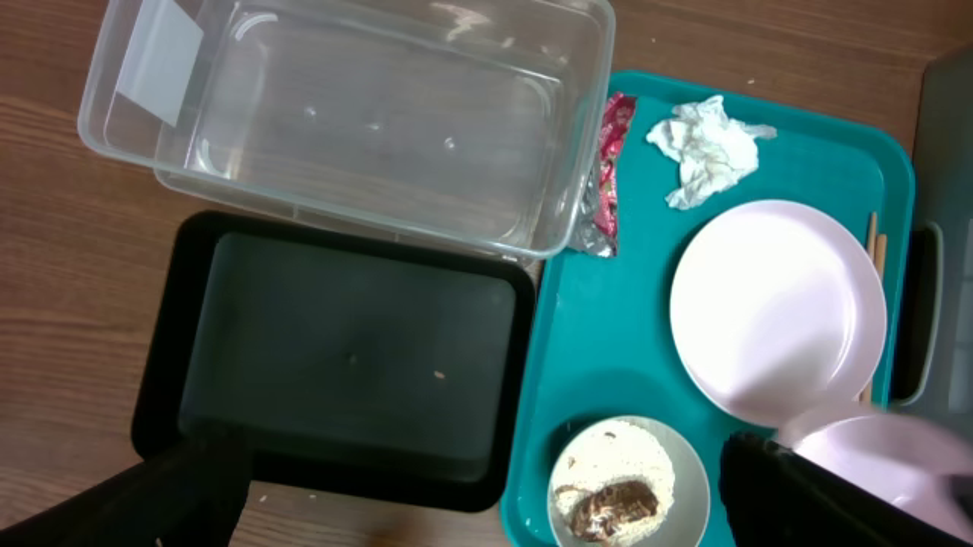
One statement says the white bowl at pixel (687, 488) is right of the image centre; another says it is left. Which should be accepted, the second or the first? the first
Suppose the image is cut in two down the middle and only the left piece is saved. Is the part of the black tray at pixel (339, 341) in the saved piece? yes
If the right half of the photo were blacked out, could you still see the white tissue at pixel (704, 139)? no
